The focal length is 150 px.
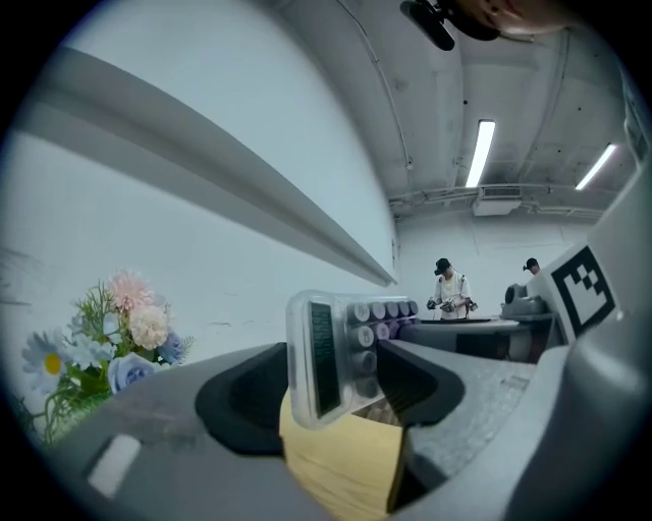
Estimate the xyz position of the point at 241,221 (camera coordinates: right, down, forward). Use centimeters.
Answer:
(-31.3, -14.7, 49.7)

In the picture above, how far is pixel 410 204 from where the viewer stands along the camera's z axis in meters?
2.828

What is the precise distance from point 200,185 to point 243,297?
1.291 ft

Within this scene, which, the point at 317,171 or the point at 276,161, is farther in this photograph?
the point at 317,171

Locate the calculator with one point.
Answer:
(328, 351)

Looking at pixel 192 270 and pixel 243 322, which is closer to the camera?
pixel 192 270

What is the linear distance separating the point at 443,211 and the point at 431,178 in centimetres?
105.9

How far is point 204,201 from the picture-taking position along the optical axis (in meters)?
0.378

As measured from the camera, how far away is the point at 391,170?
2141 mm

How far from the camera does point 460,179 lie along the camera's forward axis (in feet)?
6.895

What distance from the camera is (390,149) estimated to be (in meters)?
1.769

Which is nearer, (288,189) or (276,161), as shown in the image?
(276,161)

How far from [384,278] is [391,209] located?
5.355ft

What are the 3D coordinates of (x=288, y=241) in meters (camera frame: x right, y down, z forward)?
(-0.189, -0.097, 0.699)

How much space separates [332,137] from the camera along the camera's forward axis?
2.723ft

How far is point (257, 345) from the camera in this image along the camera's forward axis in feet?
1.634

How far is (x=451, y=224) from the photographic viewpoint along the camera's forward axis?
284.5 centimetres

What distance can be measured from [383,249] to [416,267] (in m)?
1.755
